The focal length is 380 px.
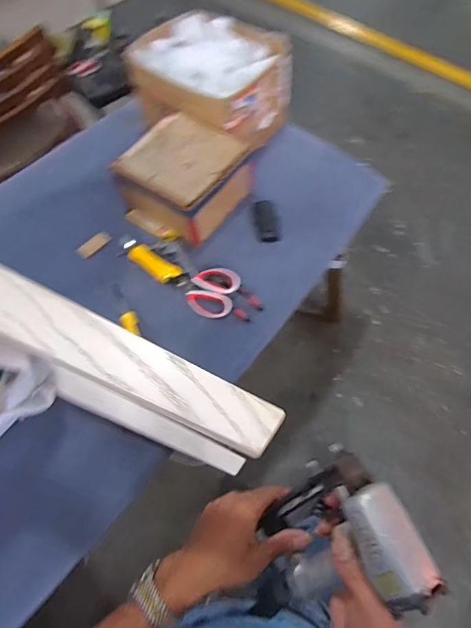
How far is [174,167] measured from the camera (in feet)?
2.679

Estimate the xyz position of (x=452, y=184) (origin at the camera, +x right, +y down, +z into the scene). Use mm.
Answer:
(1065, -636, 1772)

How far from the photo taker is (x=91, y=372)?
24.7 cm

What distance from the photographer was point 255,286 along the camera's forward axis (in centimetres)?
81.3

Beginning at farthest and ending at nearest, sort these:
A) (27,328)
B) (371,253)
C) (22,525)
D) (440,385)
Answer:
(371,253) → (440,385) → (22,525) → (27,328)

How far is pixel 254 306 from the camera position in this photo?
79.6 cm

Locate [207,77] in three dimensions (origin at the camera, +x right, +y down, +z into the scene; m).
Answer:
(-0.063, -0.556, 0.886)

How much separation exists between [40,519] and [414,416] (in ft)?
3.969

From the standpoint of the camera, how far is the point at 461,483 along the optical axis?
1.275 m

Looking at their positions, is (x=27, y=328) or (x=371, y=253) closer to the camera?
(x=27, y=328)

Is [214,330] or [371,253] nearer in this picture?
[214,330]

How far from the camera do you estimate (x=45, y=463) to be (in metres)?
0.700

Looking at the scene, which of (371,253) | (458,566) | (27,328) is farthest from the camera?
(371,253)

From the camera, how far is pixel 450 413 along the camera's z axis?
4.515ft

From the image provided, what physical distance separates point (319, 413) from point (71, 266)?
1020mm

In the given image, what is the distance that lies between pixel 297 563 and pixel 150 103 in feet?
3.290

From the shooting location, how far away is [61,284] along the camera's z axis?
0.812 meters

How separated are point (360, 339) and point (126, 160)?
1.141m

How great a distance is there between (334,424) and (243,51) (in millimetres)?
1218

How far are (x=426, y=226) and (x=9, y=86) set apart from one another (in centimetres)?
180.7

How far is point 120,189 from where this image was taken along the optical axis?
0.908m

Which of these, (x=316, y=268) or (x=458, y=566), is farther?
(x=458, y=566)

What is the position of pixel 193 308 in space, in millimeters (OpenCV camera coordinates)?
(-82, -15, 796)
